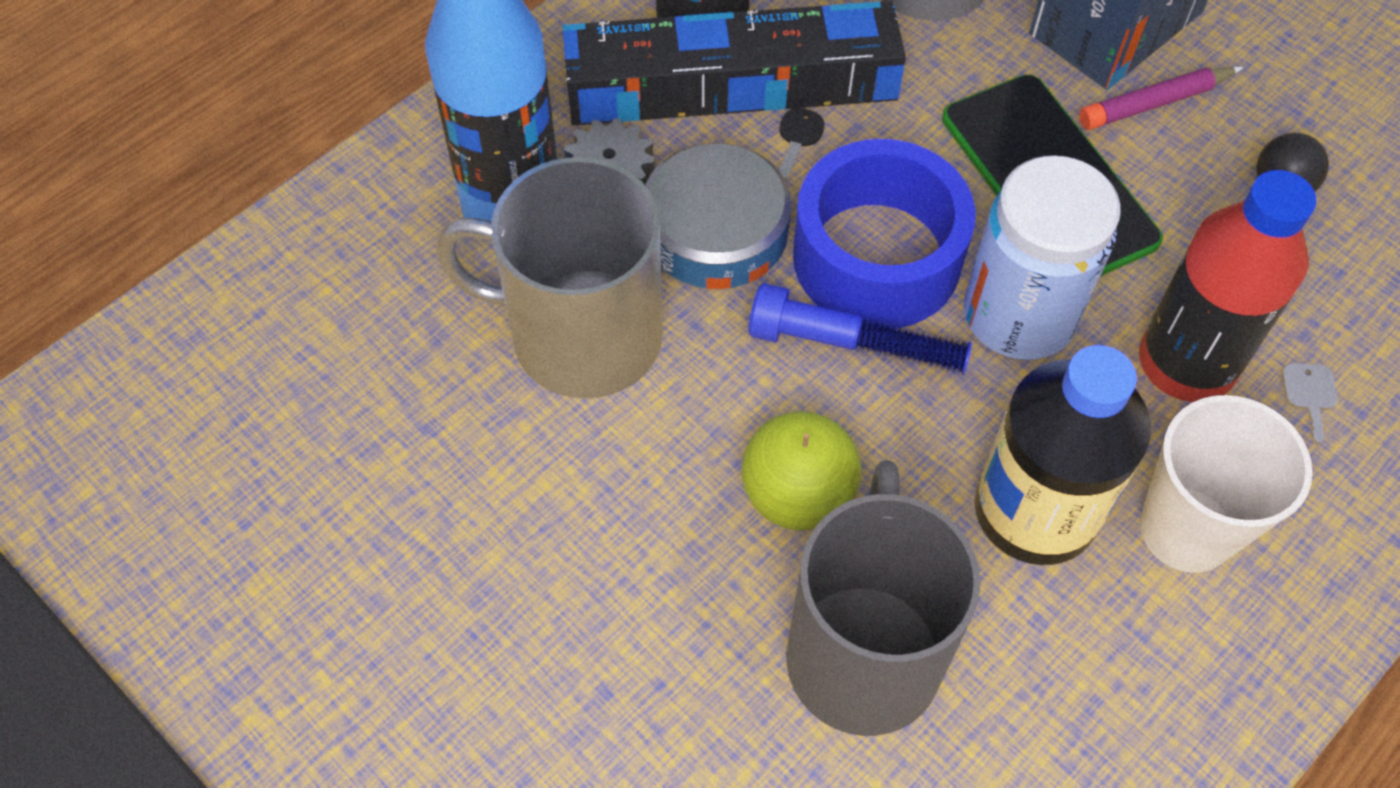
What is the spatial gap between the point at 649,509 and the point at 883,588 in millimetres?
129

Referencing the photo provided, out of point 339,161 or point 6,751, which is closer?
point 6,751

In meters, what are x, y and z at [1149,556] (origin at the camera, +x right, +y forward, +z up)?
(0.234, 0.768, -0.085)

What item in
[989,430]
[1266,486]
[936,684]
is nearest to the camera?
[936,684]

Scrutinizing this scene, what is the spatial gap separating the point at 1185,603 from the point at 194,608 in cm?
50.7

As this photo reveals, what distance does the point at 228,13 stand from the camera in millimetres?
2099

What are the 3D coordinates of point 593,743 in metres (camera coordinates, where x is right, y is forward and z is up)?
(-0.052, 0.718, -0.170)

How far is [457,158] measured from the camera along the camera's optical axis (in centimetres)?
80.6

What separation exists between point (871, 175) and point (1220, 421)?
0.799ft

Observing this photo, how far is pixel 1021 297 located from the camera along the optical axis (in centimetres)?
77.0

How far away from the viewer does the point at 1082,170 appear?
0.754 metres

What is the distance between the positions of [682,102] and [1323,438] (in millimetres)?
415

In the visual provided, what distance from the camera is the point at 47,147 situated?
6.493 ft

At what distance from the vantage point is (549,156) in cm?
82.0

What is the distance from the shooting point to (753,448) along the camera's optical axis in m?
0.747

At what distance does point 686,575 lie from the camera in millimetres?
761
